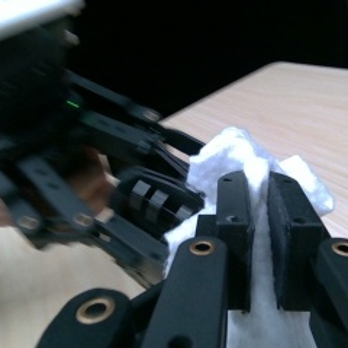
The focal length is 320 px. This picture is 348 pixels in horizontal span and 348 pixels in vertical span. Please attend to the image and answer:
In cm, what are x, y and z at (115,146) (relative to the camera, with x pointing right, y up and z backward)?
(-3.1, 1.5, -17.8)

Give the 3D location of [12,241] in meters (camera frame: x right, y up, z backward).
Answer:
(-0.193, -0.082, -0.415)

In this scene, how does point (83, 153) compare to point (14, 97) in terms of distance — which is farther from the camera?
point (83, 153)

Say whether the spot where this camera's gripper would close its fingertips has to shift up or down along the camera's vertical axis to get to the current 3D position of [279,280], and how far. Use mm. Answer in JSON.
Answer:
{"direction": "down", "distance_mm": 19}

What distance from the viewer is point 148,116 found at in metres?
0.182

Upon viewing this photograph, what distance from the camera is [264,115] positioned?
0.451 metres

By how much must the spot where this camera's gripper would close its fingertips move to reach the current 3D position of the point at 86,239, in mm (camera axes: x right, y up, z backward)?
(-65, -23, -40)

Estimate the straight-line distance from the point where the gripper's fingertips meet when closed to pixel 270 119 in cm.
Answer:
35.2

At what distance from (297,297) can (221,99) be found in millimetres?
518

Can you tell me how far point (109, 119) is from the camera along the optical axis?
17.8 centimetres

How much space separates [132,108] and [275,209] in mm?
124

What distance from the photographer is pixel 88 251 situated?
343mm

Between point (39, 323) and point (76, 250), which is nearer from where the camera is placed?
point (39, 323)

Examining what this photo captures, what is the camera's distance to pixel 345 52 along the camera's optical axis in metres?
1.253

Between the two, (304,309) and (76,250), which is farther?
(76,250)

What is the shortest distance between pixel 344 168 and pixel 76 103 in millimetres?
256

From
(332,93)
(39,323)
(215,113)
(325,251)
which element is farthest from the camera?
(215,113)

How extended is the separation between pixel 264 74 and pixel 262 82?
0.116 feet

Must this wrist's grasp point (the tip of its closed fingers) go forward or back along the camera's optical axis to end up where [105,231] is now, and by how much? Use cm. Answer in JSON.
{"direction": "forward", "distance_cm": 3.3}

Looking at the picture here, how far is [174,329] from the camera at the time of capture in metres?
0.047

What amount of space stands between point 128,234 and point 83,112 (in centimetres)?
7.7

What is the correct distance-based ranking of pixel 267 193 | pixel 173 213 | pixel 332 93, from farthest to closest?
pixel 332 93 → pixel 173 213 → pixel 267 193

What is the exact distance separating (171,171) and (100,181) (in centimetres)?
6.7

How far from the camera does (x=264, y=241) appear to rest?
0.085 metres

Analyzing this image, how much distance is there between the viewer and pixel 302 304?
0.233 ft

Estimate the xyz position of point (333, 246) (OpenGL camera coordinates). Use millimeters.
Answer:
(34, -15, -63)

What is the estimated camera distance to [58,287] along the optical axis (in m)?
0.315
